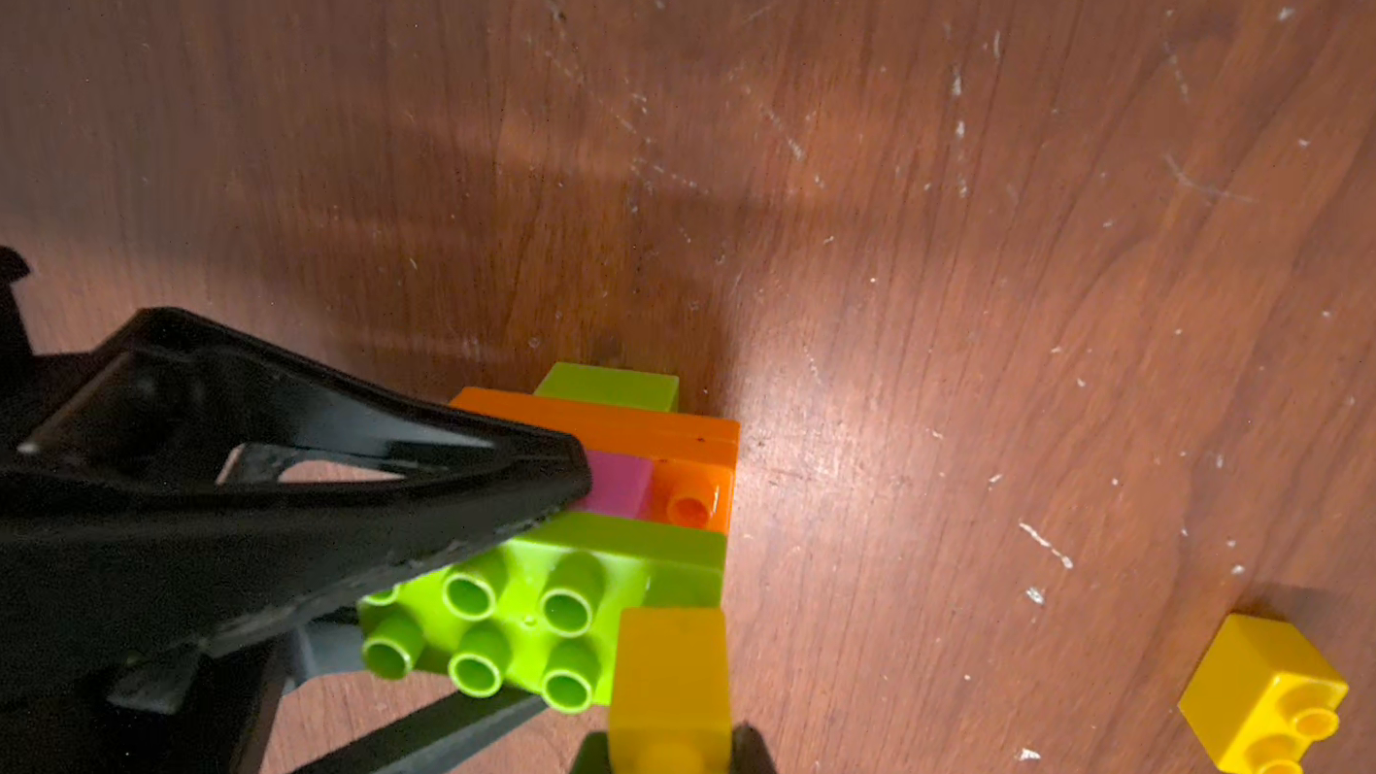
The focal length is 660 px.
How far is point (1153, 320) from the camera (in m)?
0.141
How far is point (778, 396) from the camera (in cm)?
16.1
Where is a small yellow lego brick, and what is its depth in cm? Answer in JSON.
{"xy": [1264, 694], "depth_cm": 15.3}
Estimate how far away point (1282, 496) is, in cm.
15.3
